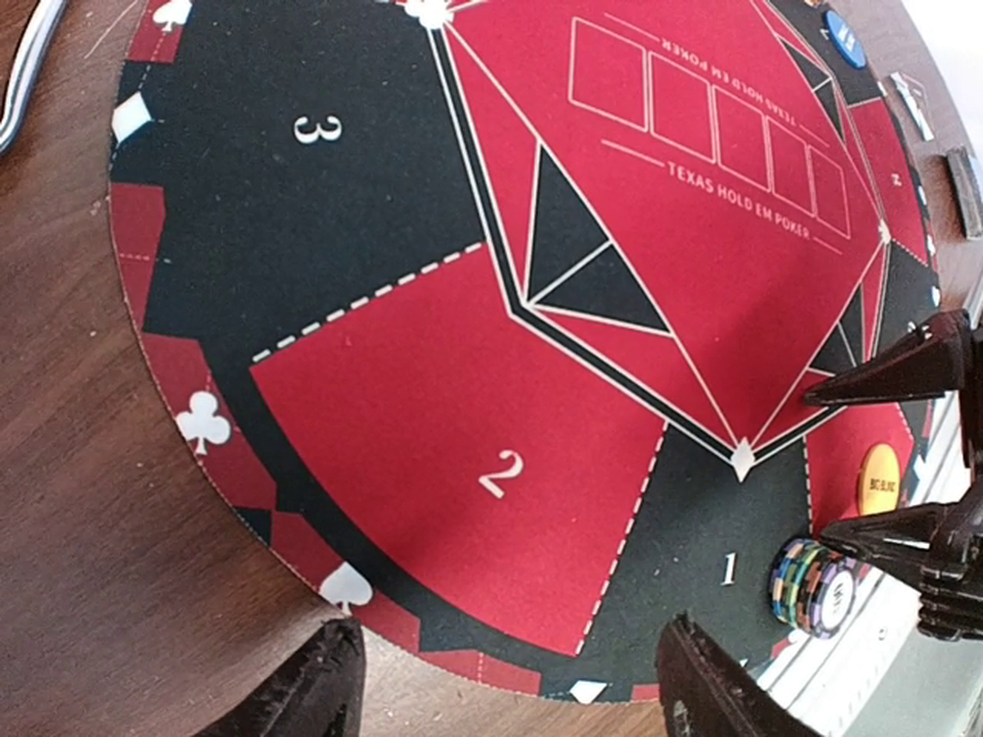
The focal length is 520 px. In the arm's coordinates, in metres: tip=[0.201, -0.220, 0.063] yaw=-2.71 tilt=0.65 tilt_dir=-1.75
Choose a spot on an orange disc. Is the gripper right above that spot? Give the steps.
Orange disc: at (879, 481)
Going straight down, the gripper lands at: (439, 578)
Error right in the image ≈ 0.244 m
Error up in the image ≈ 0.010 m
Image right, in the arm's axes = (cos(yaw), sin(yaw)) = (cos(-2.71), sin(-2.71)) = (-0.908, -0.418)
Image up, in the arm's axes = (-sin(yaw), cos(yaw)) = (0.418, -0.908)
Move = error right * image right + error up * image up = 0.244 * (-0.908, -0.418) + 0.010 * (0.418, -0.908) = (-0.217, -0.111) m
Target = tip + move = (0.201, -0.220) + (-0.217, -0.111) = (-0.016, -0.331) m
Distance to move = sqrt((-0.217)^2 + (-0.111)^2) = 0.244 m
Lined up (within 0.02 m)? 0.244 >= 0.02, so no
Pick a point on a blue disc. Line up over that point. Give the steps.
Blue disc: at (843, 28)
Going straight down, the gripper lands at: (439, 578)
Error right in the image ≈ 0.289 m
Error up in the image ≈ 0.331 m
Image right, in the arm's axes = (cos(yaw), sin(yaw)) = (cos(-2.71), sin(-2.71)) = (-0.908, -0.418)
Image up, in the arm's axes = (-sin(yaw), cos(yaw)) = (0.418, -0.908)
Move = error right * image right + error up * image up = 0.289 * (-0.908, -0.418) + 0.331 * (0.418, -0.908) = (-0.124, -0.421) m
Target = tip + move = (0.201, -0.220) + (-0.124, -0.421) = (0.077, -0.641) m
Distance to move = sqrt((-0.124)^2 + (-0.421)^2) = 0.439 m
Lined up before the move (within 0.02 m)? 0.439 >= 0.02, so no
